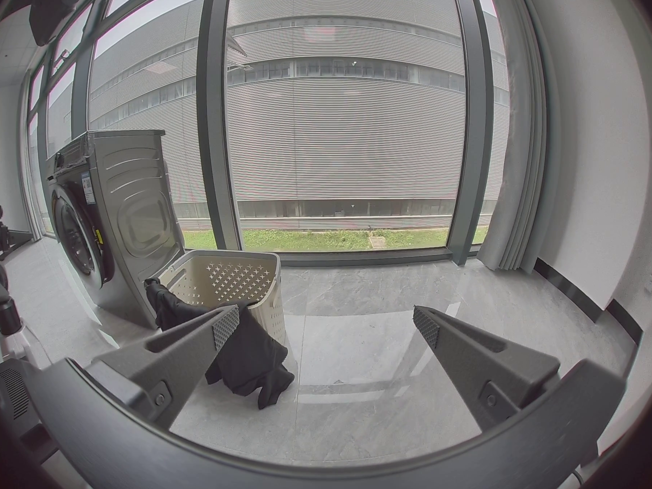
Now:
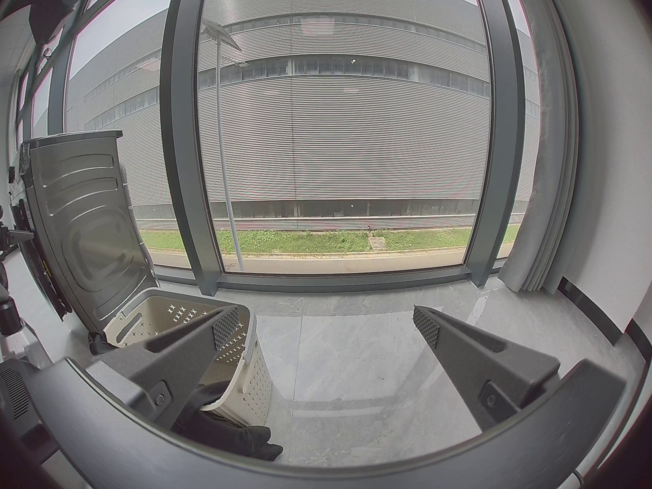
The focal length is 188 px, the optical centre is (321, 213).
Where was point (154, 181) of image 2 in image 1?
[182, 175]
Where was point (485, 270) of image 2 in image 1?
[463, 250]
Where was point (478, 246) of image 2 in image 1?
[457, 231]
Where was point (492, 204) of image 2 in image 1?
[466, 193]
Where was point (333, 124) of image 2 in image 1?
[333, 130]
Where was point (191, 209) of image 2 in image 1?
[219, 197]
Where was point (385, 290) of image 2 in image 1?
[377, 266]
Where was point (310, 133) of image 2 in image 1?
[315, 138]
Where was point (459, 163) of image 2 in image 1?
[436, 160]
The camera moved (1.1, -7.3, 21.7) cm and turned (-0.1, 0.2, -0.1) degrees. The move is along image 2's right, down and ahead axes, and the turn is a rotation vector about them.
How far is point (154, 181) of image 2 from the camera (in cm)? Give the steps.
Match in image 1: (182, 175)
Lens distortion: too large to triangulate
Depth by eye ≈ 77.8 cm
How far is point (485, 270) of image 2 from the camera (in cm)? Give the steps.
Match in image 1: (463, 250)
Lens distortion: too large to triangulate
Depth by eye ≈ 79.6 cm
